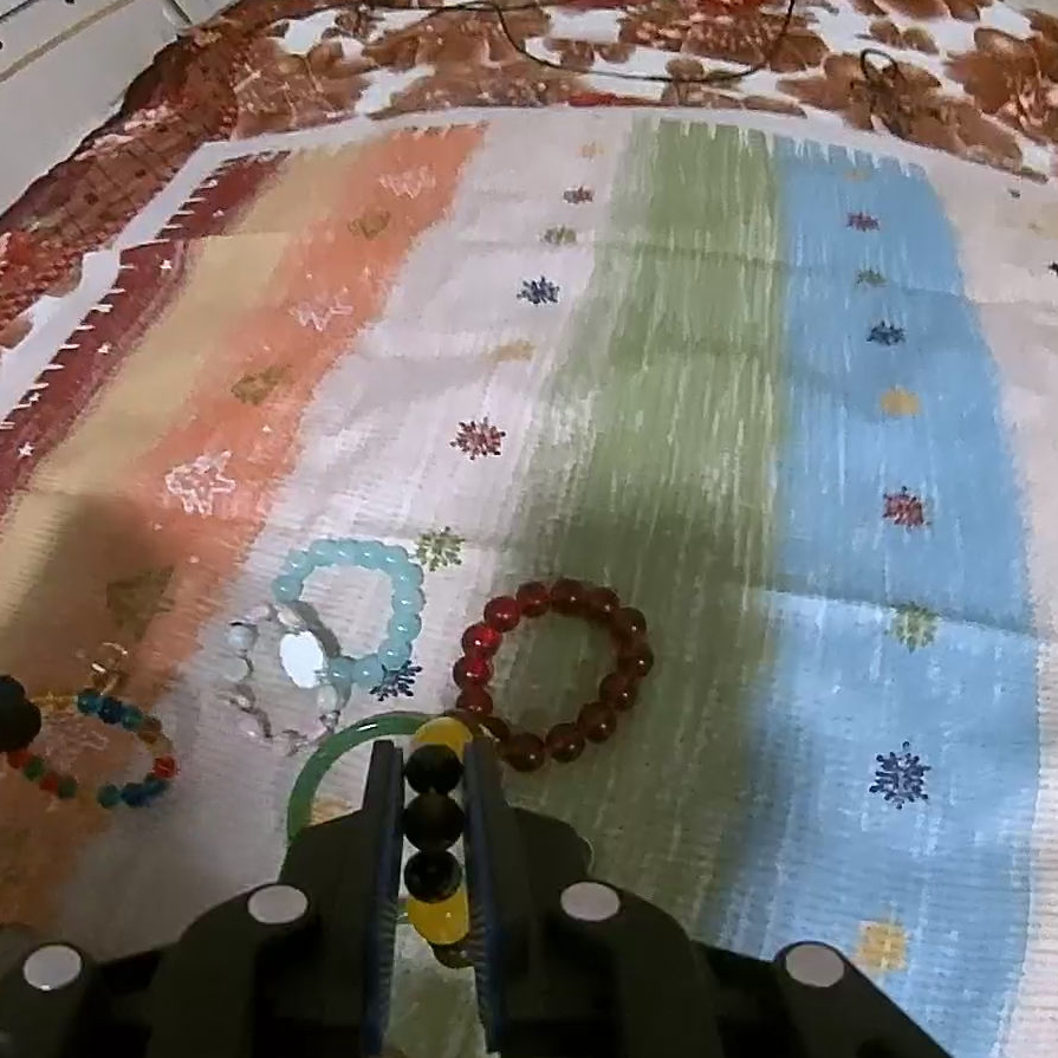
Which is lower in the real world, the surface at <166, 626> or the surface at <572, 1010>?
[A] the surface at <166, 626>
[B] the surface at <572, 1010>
[A] the surface at <166, 626>
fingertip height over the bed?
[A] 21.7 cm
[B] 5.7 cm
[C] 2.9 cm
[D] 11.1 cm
[D] 11.1 cm
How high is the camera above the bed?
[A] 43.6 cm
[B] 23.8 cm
[B] 23.8 cm
